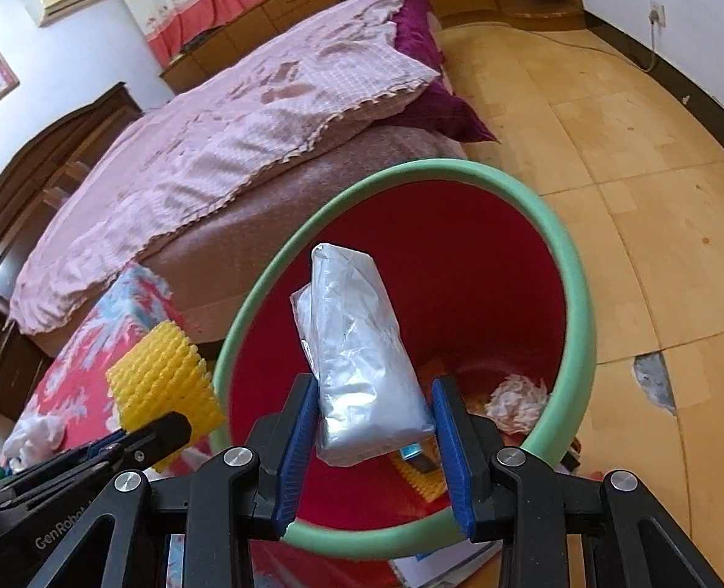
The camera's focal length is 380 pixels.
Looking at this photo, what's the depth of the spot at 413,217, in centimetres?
about 28 centimeters
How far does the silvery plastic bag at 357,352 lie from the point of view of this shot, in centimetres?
about 12 centimeters
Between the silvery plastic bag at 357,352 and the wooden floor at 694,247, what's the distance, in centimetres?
about 89 centimeters
